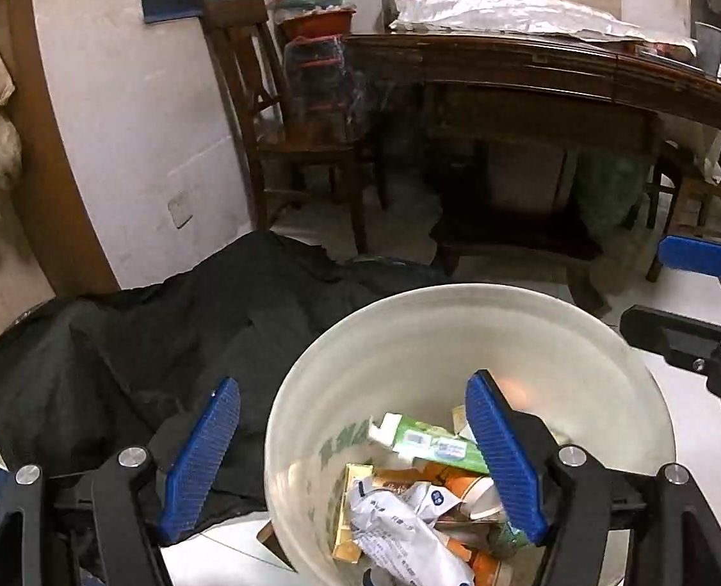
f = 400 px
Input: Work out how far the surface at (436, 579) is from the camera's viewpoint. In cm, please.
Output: Roughly 20.5 cm.
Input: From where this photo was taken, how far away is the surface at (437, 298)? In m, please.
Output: The depth is 0.291 m.
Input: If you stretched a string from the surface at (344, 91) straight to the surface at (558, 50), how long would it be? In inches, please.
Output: Close to 45.1 in.
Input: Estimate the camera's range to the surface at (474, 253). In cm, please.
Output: Depth: 107.4 cm.
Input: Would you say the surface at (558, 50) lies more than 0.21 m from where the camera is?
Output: yes
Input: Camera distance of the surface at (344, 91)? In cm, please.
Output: I'd estimate 143.0 cm.
